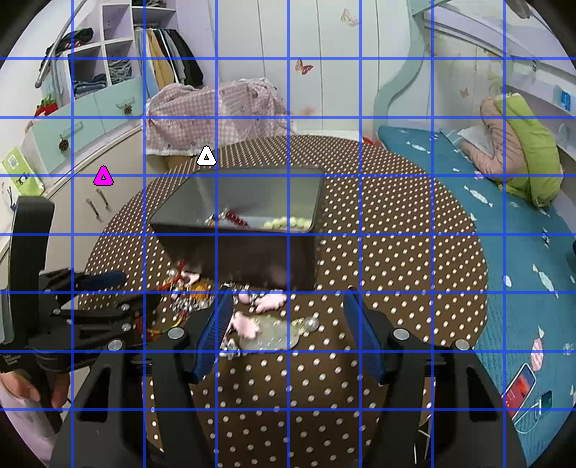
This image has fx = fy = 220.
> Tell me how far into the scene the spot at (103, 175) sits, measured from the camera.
0.68 m
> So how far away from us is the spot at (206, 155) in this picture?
0.46 m
